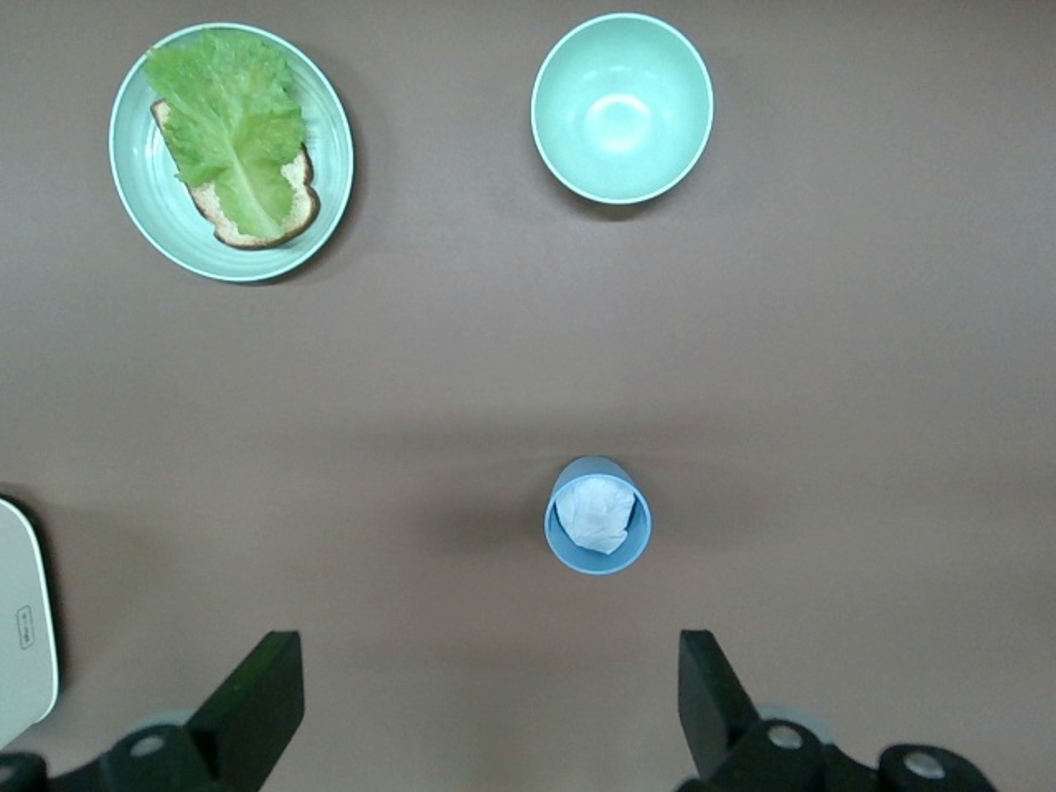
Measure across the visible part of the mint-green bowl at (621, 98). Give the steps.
Real span ≈ 13.6 cm
Edges: (532, 108), (711, 108)
Span in the image = 711 − 532 = 179 px
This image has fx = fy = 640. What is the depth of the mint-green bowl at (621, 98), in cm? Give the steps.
Distance from the camera = focal length × real span / span in the image = 640 × 13.6 / 179 = 48.6 cm
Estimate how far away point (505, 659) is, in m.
0.610
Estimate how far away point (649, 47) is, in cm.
48.6
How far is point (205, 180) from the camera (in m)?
0.520
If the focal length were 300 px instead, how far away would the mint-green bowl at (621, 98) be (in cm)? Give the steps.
Distance from the camera = focal length × real span / span in the image = 300 × 13.6 / 179 = 22.8 cm
